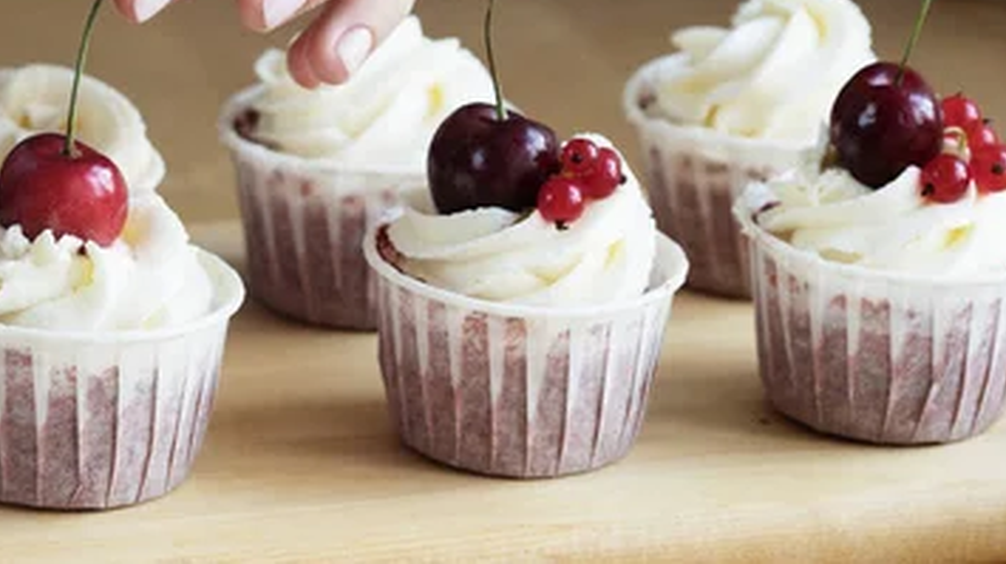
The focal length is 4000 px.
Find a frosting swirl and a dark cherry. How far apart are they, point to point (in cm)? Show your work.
Frosting swirl: pixel (75, 276), depth ≈ 77.7 cm
Dark cherry: pixel (488, 160), depth ≈ 80.5 cm
Offset across the image ≈ 8.5 cm
Depth offset = 80.5 − 77.7 = 2.8 cm
Distance = √(offset across the image² + depth offset²) = √(8.5² + 2.8²) = 8.9 cm
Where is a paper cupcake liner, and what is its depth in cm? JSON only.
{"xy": [72, 403], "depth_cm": 77.5}
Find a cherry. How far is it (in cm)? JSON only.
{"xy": [63, 174], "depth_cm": 78.0}
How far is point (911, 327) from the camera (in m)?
0.805
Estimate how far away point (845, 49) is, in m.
0.906
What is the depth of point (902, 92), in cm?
81.2
